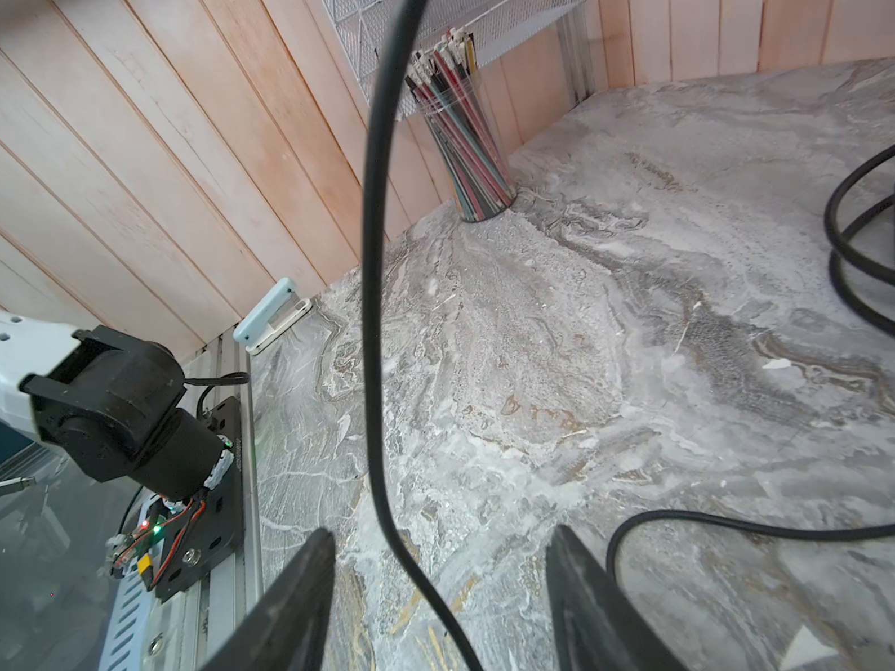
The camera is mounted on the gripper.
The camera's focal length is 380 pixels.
### Please work out how wide the pencil jar is. Roughly is fine. Reply in plain English.
Just about 7 cm.

### From this vantage point, how far off is the pencil jar? Roughly is fine. Reply in plain English.
42 cm.

